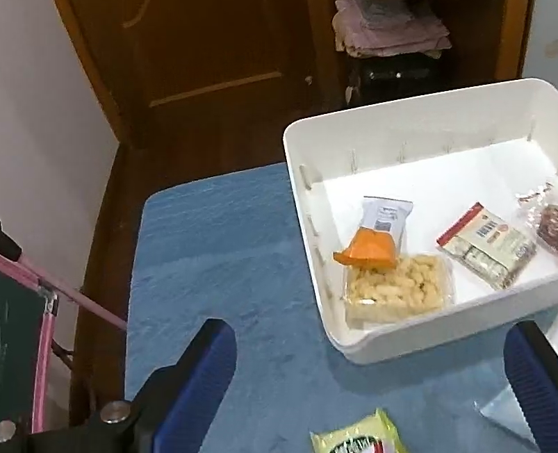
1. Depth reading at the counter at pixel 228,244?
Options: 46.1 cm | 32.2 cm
46.1 cm
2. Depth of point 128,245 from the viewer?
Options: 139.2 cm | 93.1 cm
139.2 cm
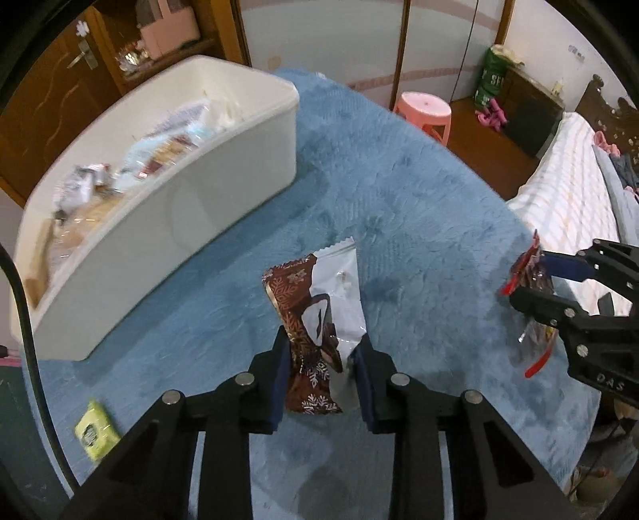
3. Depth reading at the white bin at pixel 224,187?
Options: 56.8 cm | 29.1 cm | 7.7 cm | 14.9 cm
14.9 cm
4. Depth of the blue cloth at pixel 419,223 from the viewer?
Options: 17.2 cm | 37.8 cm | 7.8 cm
17.2 cm
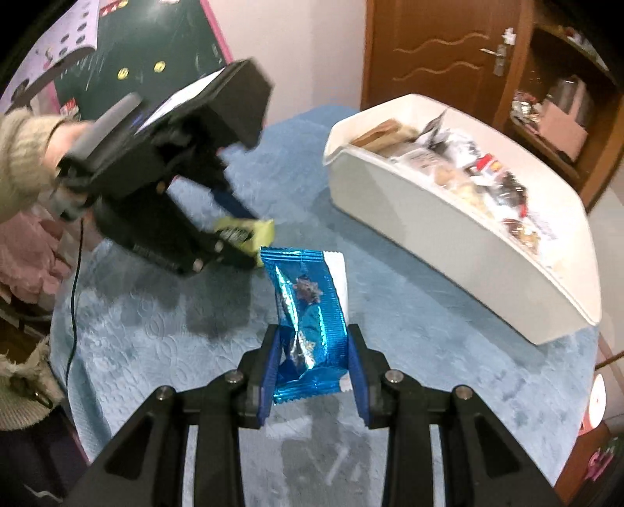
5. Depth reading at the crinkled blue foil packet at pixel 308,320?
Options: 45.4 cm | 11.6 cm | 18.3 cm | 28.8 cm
11.6 cm
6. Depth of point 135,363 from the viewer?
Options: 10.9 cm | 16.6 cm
16.6 cm
